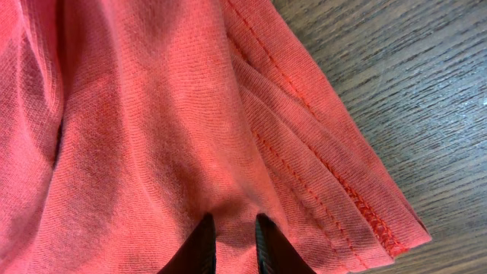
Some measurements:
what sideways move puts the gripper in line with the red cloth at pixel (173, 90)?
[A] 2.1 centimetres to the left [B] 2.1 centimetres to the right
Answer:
[A]
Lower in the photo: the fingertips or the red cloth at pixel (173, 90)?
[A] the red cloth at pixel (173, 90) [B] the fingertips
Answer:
[B]
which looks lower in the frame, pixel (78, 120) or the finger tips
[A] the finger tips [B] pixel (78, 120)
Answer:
[A]
